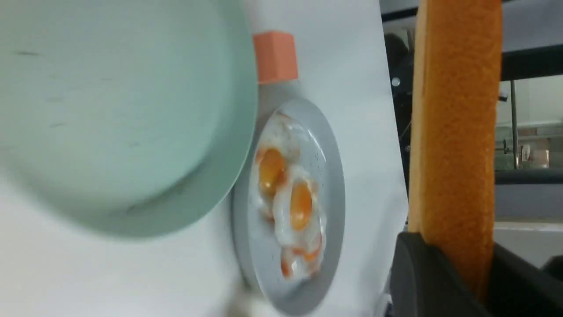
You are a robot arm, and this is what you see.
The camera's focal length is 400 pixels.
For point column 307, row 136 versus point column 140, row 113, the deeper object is point column 307, row 136.
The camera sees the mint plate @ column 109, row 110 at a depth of 196 mm.
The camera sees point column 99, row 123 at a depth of 190 mm.
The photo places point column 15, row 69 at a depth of 158 mm.
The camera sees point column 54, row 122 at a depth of 171 mm.
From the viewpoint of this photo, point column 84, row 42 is 186 mm away.
